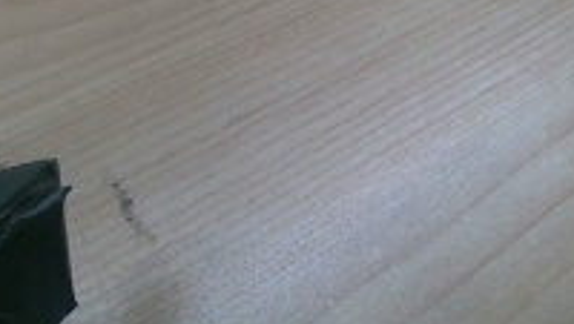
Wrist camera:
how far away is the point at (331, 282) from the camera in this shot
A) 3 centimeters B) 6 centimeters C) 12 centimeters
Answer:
C
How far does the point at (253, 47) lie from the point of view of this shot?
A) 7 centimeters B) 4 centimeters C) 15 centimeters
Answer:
C
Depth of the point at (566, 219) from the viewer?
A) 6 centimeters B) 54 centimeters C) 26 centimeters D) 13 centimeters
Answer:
D
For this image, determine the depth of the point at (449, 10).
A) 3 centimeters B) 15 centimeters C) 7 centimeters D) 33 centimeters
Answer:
B
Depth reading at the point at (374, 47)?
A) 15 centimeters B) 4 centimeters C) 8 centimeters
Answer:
A
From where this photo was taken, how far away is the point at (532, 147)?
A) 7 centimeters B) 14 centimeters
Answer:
B
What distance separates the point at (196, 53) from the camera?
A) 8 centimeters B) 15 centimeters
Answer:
B
